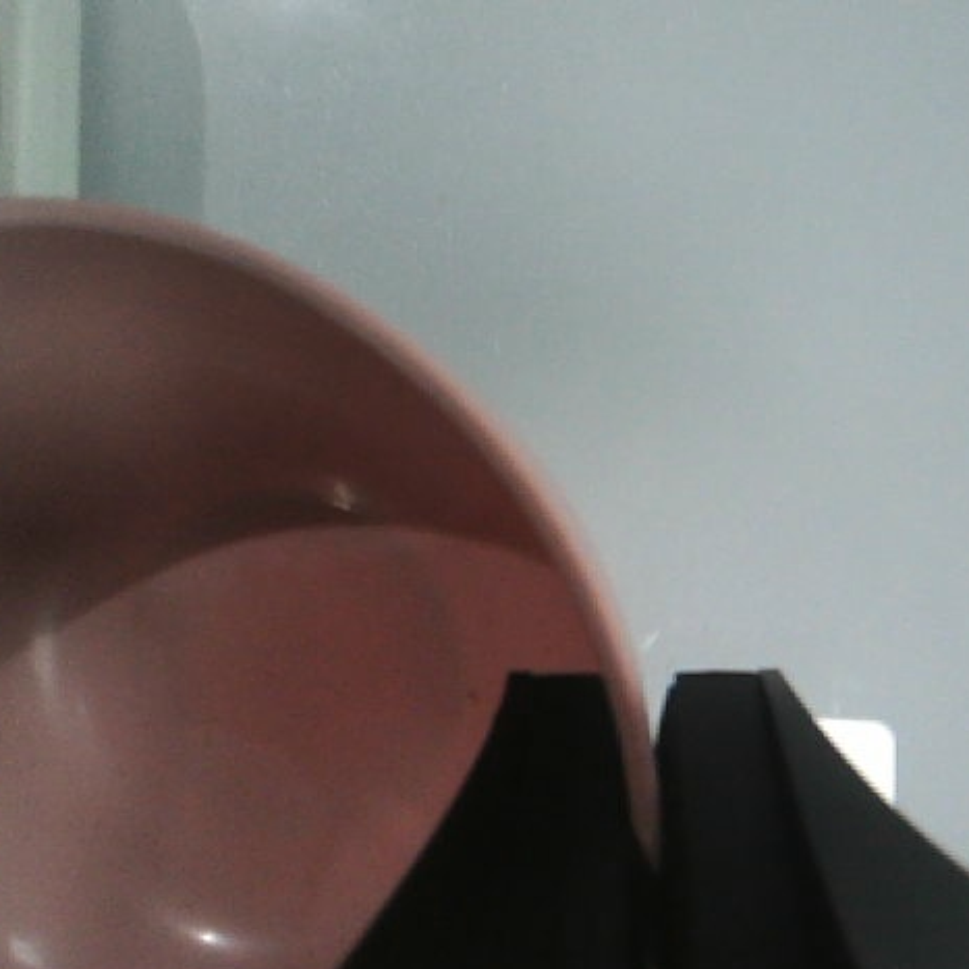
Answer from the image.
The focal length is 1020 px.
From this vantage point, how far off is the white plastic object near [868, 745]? 31.0 centimetres.
